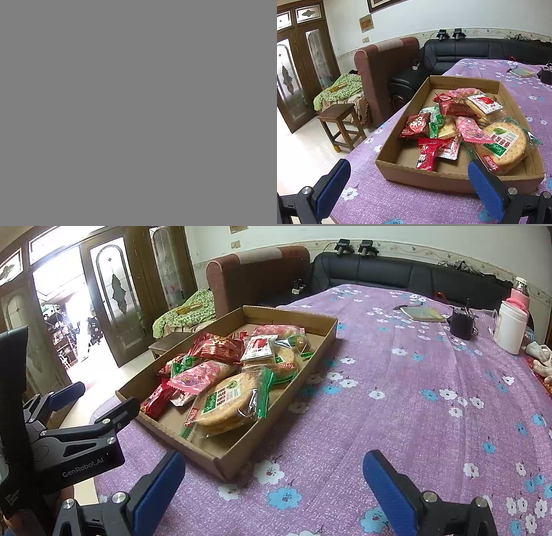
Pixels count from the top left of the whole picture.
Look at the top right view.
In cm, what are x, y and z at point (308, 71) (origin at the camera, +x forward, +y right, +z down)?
(224.3, -216.1, -86.2)

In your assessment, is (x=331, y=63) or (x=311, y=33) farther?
(x=331, y=63)

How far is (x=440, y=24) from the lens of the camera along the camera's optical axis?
1.613m

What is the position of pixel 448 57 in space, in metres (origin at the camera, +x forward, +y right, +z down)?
(1.532, 0.394, -0.634)

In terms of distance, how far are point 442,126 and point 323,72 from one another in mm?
3268

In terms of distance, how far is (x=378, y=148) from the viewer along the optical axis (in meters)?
0.223

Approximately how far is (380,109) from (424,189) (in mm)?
1365

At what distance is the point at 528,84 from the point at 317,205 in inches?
23.03

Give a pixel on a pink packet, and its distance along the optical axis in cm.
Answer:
(472, 131), 16.9 cm

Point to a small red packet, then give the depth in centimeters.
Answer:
(427,156), 17.1 centimeters

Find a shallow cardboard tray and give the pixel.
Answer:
(430,175)

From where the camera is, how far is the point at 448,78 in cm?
37.2

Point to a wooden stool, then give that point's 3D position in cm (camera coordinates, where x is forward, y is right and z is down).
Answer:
(339, 120), at (108.4, -63.0, 7.2)

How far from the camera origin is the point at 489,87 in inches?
13.43

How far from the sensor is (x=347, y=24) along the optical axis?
88.13 inches

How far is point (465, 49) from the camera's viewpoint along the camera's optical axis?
55.60 inches

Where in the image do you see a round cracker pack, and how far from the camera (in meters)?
[503, 146], 0.151 meters

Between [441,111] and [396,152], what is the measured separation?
9.2 centimetres

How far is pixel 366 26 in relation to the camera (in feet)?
6.899

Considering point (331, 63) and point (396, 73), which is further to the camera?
point (331, 63)

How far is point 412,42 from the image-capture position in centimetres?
172.6

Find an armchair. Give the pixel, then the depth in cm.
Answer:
(386, 69), 138.9 cm

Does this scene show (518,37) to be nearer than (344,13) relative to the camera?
Yes
